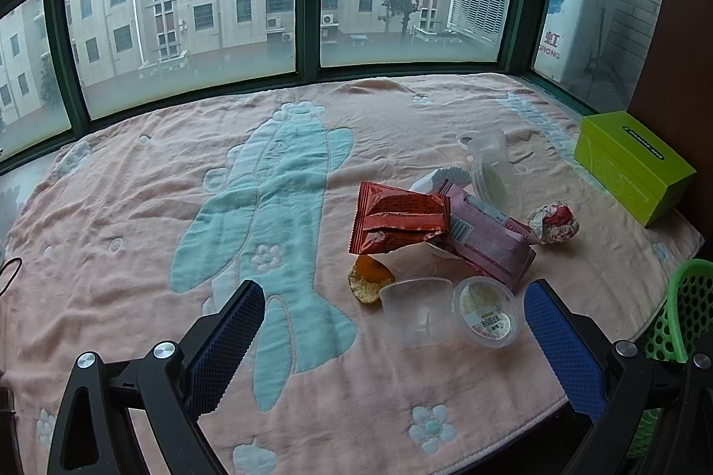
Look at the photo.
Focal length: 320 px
Looking at the lime-green box and the packet at (393, 217), the one further back is the lime-green box.
The z-distance from the camera to the snack wrapper at (552, 223) is 35 centimeters.
The estimate for the length of the packet at (393, 217) is 9 centimeters.
